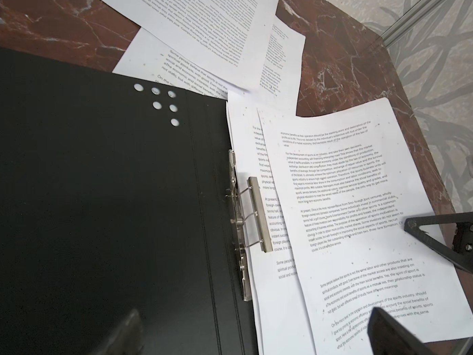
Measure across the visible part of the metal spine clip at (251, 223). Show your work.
Real size ≈ 3.1 cm
Edges: (235, 226), (266, 221)
Size in pixels = √((266 - 235)² + (226 - 221)²) = 31 px
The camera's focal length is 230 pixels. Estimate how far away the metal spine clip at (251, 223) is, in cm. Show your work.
Distance = focal length × real size / size in pixels = 230 × 3.1 / 31 = 23.0 cm
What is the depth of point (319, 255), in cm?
27.0
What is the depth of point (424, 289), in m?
0.285
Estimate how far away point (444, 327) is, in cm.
27.3
